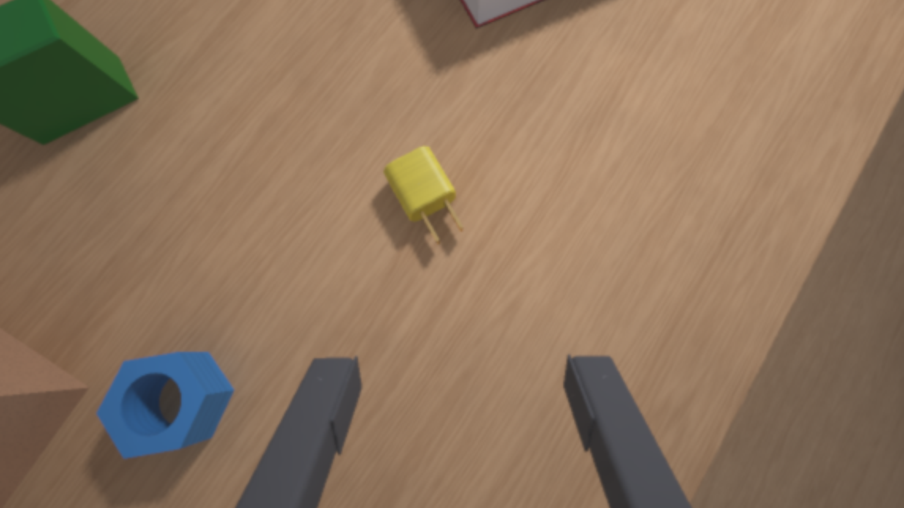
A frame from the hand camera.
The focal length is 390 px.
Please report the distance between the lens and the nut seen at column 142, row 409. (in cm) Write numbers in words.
seventeen centimetres
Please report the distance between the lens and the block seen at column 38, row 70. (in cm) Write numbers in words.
seventeen centimetres
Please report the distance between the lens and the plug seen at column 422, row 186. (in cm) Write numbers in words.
eighteen centimetres
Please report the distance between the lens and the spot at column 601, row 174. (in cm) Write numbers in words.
twenty centimetres
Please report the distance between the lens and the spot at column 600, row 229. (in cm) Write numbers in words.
nineteen centimetres
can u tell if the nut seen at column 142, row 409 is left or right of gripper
left
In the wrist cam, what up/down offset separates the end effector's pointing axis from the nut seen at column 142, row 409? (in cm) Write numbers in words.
down six centimetres
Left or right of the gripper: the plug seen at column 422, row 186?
left
